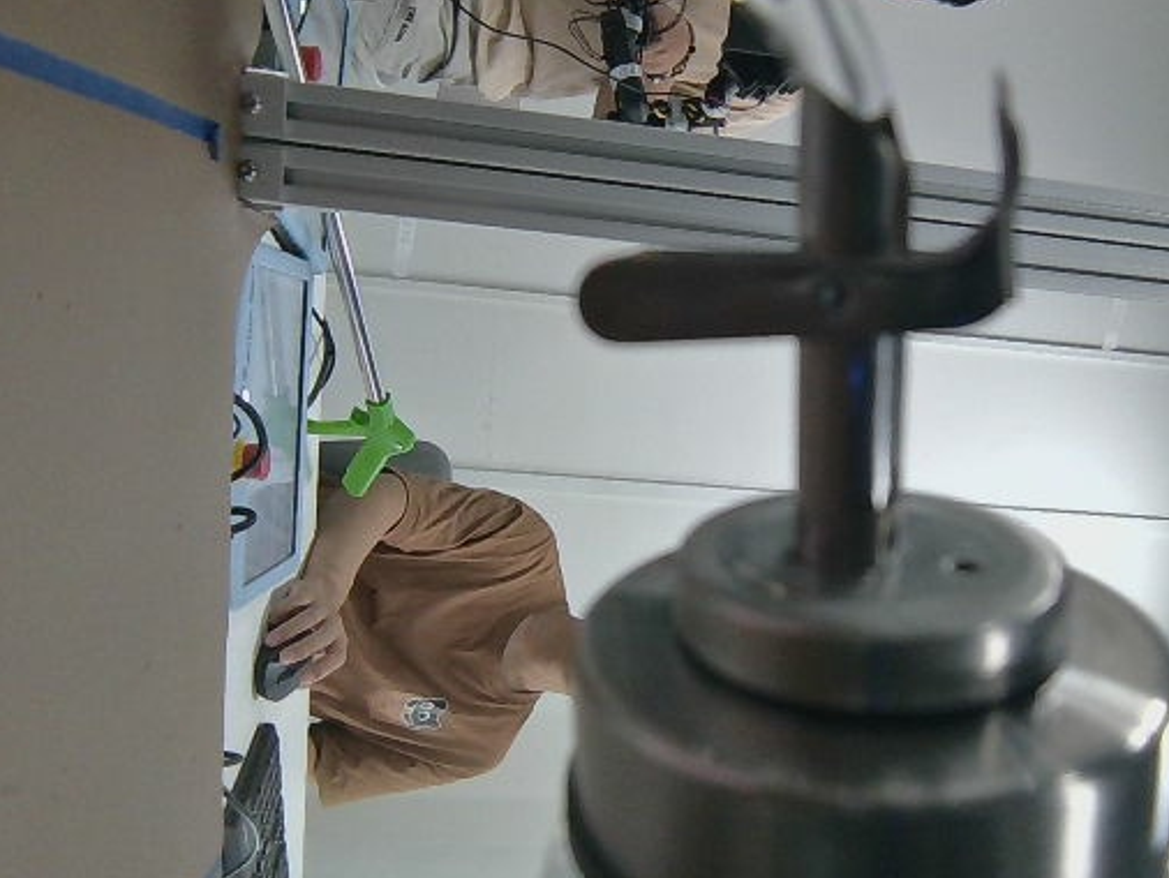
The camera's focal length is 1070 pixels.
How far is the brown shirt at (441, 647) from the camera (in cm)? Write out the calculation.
Real size ≈ 49.0 cm
Edge pixels: (388, 792), (499, 493)
Size in pixels = sqrt((499 - 388)^2 + (792 - 493)^2) = 319 px
Distance from the camera = focal length * real size / size in pixels = 1070 * 49.0 / 319 = 164.4 cm
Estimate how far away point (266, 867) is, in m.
1.070
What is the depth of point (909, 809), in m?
0.146
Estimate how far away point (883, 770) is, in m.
0.151
